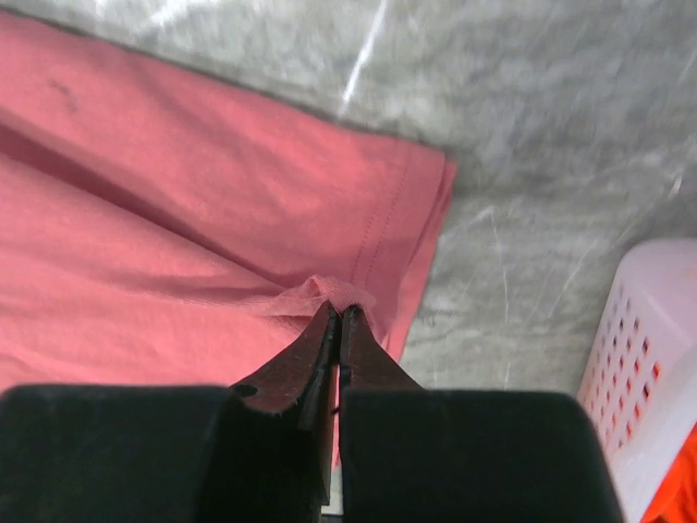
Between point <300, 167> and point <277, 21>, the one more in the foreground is point <277, 21>.
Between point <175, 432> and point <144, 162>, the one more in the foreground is point <175, 432>.
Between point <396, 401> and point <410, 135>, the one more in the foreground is point <396, 401>.
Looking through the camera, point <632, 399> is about 0.17 m away.
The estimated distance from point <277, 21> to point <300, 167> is 0.06 m.
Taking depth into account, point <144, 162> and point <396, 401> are 0.21 m apart.
